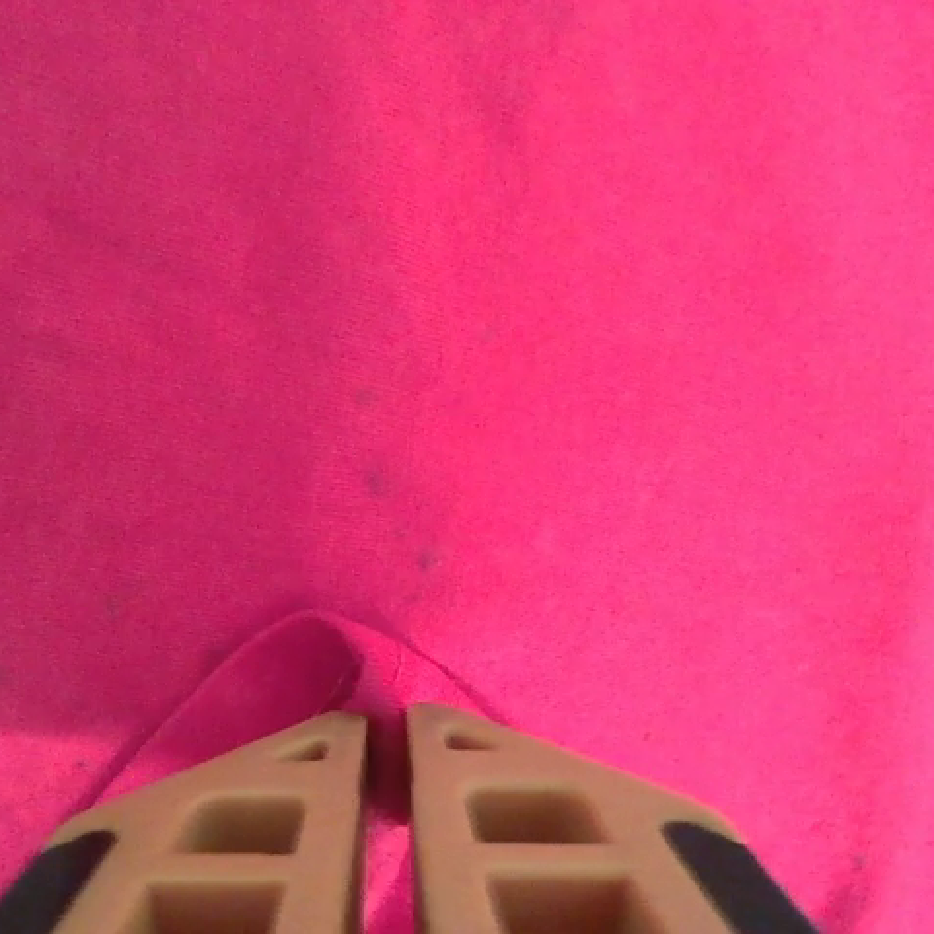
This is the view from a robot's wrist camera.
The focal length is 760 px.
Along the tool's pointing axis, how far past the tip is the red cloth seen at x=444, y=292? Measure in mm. About 19 millimetres.
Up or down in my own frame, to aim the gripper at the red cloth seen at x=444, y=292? Up.
